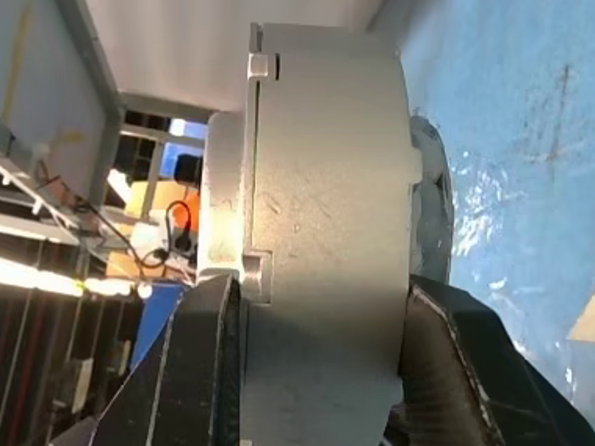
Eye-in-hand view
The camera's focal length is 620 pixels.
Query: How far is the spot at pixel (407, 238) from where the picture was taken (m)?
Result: The camera is 0.093m from the spot at pixel (407, 238).
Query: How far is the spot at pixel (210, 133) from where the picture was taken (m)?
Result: The camera is 0.111m from the spot at pixel (210, 133).
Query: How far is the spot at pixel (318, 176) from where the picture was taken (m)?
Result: The camera is 0.094m from the spot at pixel (318, 176).
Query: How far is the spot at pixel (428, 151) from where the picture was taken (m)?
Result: The camera is 0.110m from the spot at pixel (428, 151).
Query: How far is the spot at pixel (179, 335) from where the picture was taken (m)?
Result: The camera is 0.076m from the spot at pixel (179, 335).
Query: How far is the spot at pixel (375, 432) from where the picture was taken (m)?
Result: The camera is 0.102m from the spot at pixel (375, 432).
